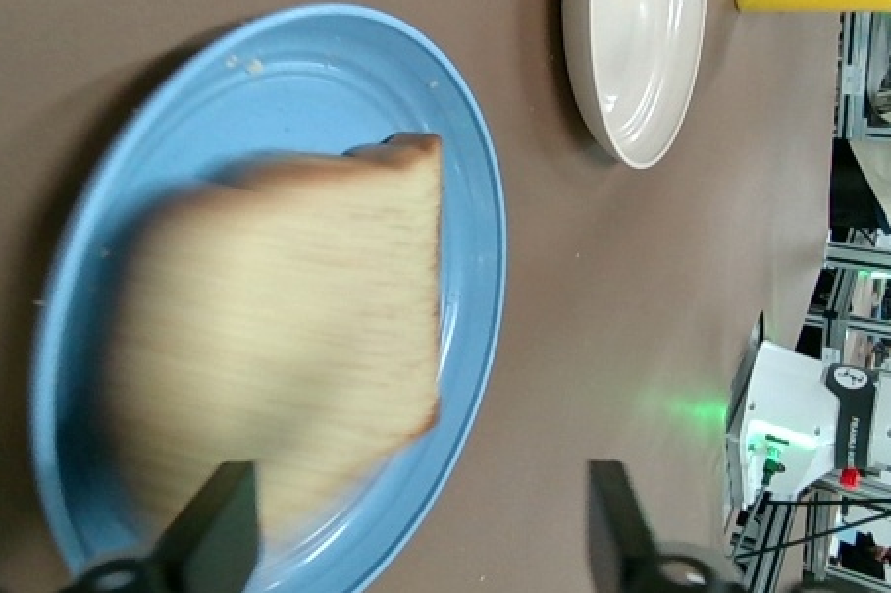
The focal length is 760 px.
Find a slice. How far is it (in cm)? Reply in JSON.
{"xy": [275, 338], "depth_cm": 20.8}
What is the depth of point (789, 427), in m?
0.901
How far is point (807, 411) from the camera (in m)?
0.899
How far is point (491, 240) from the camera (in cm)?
31.1
